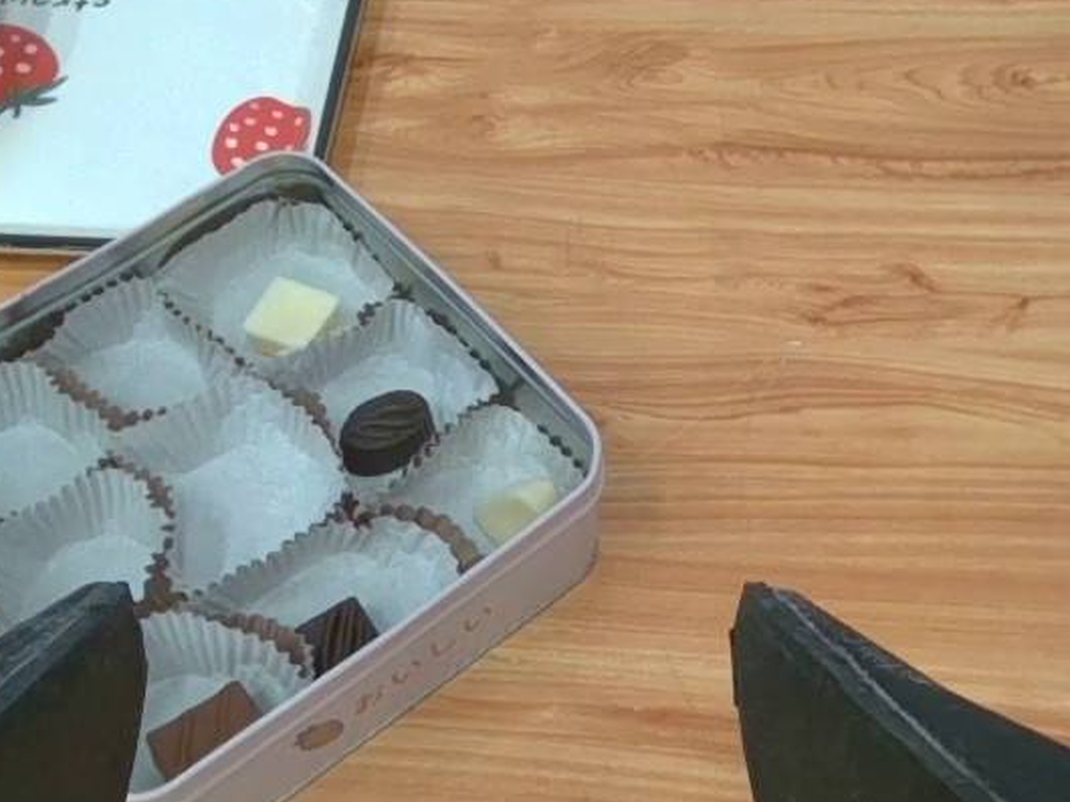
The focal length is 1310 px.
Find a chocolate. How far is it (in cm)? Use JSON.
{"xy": [386, 429], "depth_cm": 44.3}
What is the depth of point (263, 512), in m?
0.432
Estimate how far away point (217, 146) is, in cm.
55.1
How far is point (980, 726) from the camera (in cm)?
9.8
